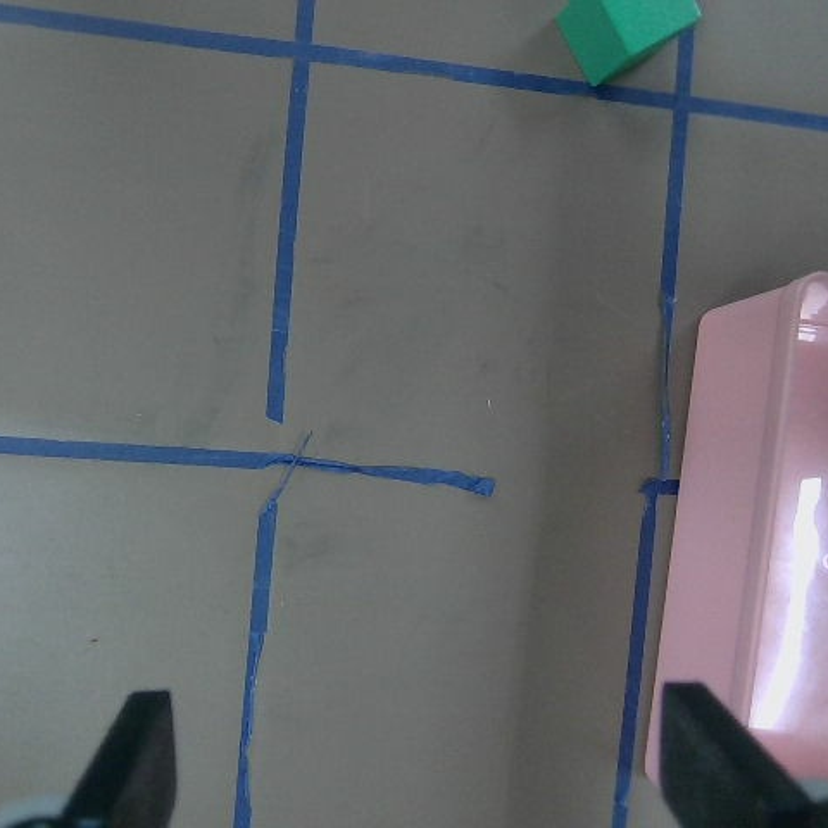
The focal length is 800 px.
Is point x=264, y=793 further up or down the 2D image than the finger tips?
down
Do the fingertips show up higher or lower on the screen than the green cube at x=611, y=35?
lower
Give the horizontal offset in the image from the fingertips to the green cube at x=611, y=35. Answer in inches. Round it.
right: 5 inches
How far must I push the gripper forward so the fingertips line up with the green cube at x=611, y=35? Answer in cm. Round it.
31 centimeters
